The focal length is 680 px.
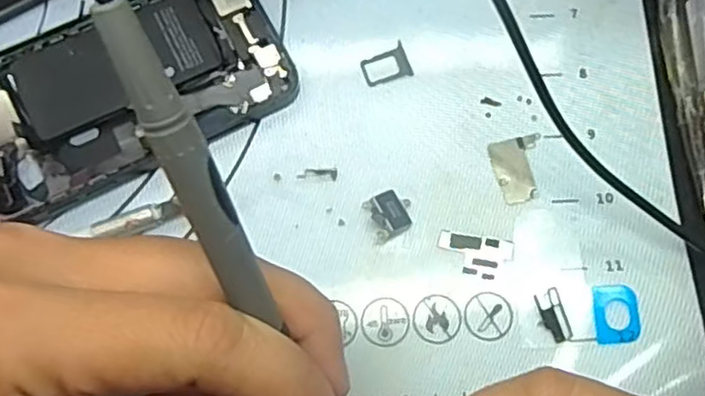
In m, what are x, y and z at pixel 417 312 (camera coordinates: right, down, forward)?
(0.023, 0.040, 0.236)

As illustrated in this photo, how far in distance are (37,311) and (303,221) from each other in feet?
0.37

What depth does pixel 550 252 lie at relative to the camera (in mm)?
240

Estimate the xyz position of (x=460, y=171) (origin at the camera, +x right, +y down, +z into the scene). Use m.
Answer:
(0.040, -0.010, 0.250)

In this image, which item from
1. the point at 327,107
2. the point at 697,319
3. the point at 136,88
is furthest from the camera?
the point at 327,107

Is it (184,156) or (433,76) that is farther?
(433,76)

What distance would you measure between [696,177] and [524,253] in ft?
0.23

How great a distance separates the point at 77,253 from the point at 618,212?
18.0 cm

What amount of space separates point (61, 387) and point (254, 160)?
125 millimetres

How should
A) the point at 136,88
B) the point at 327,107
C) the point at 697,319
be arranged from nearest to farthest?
the point at 136,88
the point at 697,319
the point at 327,107

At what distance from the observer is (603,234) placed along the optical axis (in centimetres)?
24.1

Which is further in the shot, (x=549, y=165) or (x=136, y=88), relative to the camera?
(x=549, y=165)

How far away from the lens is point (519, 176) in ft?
0.81

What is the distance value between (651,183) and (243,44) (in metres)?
0.16

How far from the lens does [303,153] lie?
25.3 centimetres

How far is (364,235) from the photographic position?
0.802ft

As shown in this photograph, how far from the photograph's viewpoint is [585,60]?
0.26 metres

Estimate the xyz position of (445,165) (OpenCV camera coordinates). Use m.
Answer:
(0.035, -0.012, 0.251)

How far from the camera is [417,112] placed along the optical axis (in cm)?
25.7

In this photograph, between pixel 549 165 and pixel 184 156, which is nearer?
pixel 184 156

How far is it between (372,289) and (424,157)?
5.3cm

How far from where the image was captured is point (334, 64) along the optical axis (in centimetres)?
26.2

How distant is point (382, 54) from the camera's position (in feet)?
0.86
